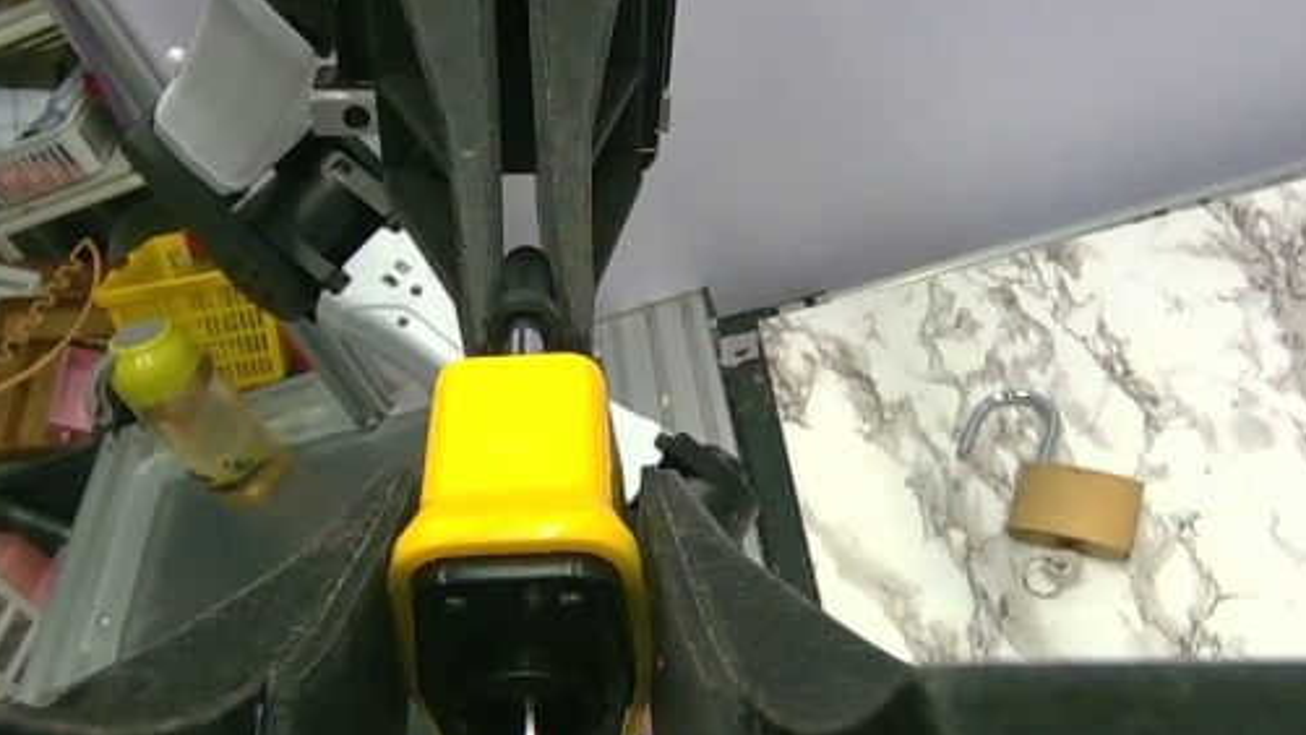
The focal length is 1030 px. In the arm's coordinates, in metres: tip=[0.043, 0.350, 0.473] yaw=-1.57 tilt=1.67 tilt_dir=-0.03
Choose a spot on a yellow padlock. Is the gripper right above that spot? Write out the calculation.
Yellow padlock: at (514, 449)
Where the gripper would land: (536, 490)
Gap right in the image ≈ 0.005 m, after correcting for the viewing angle (in raw pixels, the point is left of the landing spot)
Gap up in the image ≈ -0.011 m, after correcting for the viewing angle (in raw pixels, the point is above the landing spot)
Image right, in the arm's axes = (cos(yaw), sin(yaw)) = (cos(-1.57), sin(-1.57)) = (0.001, -1.000)
Image up, in the arm's axes = (-sin(yaw), cos(yaw)) = (1.000, 0.001)
Move = gap right × image right + gap up × image up = 0.005 × (0.001, -1.000) + (-0.011) × (1.000, 0.001) = (-0.011, -0.005) m
Target = tip + move = (0.043, 0.350) + (-0.011, -0.005) = (0.032, 0.345) m
Length of the move = √((-0.011)² + (-0.005)²) = 0.012 m
Lined up (within 0.02 m)? 0.012 < 0.02, so yes
